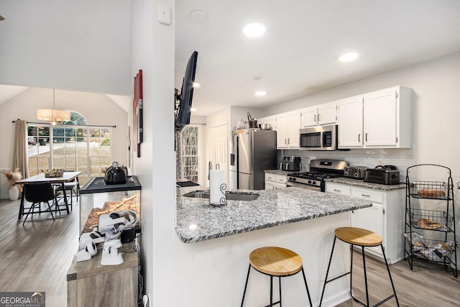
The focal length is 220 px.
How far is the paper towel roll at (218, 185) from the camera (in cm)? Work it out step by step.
Edge pixels: (217, 169), (217, 205)
Real size ≈ 26.8 cm
Size in the image = 205 - 169 = 36 px
Depth = focal length * real size / size in the image = 220 * 26.8 / 36 = 163.8 cm
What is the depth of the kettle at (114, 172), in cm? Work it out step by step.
Edge pixels: (115, 161), (115, 184)
Real size ≈ 19.5 cm
Size in the image = 184 - 161 = 23 px
Depth = focal length * real size / size in the image = 220 * 19.5 / 23 = 186.5 cm
